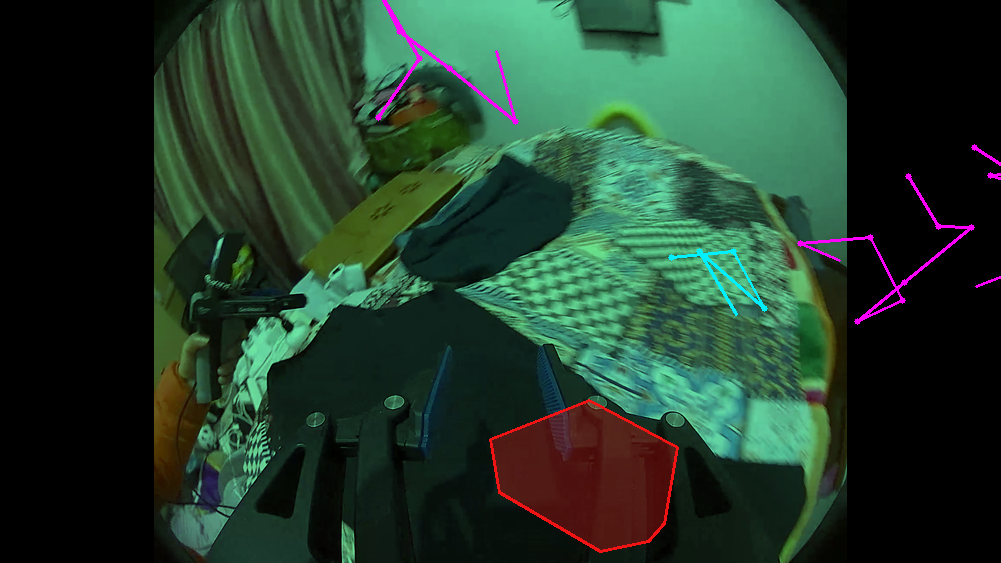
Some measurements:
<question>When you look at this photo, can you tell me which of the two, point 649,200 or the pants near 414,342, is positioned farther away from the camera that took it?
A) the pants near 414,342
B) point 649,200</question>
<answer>B</answer>
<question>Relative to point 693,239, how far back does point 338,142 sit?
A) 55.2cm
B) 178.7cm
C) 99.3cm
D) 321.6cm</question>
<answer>C</answer>
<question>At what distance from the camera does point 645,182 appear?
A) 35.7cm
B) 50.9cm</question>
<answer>B</answer>
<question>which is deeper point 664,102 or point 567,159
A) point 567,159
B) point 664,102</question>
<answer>B</answer>
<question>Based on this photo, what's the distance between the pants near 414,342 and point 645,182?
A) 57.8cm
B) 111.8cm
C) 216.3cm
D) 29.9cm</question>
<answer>A</answer>
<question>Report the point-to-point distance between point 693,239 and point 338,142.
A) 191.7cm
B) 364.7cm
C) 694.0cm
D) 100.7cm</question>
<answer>A</answer>
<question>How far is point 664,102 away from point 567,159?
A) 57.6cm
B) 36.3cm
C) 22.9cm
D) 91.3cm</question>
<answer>D</answer>
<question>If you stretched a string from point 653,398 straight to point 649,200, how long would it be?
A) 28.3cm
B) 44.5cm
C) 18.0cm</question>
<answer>B</answer>
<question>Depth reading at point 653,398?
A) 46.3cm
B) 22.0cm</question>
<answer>B</answer>
